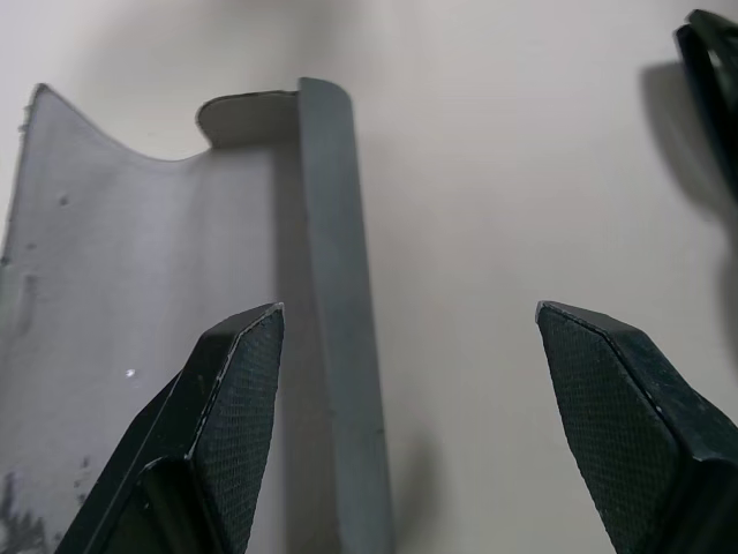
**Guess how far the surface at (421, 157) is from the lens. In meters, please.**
It's roughly 0.167 meters from the lens.

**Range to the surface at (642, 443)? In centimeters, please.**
I'd estimate 6.4 centimeters.

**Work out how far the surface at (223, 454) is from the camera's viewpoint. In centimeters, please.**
About 6.5 centimeters.

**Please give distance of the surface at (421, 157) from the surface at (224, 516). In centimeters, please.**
Looks like 13.5 centimeters.

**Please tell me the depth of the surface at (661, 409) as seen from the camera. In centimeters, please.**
That's 6.2 centimeters.

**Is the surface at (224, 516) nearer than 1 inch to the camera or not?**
No.

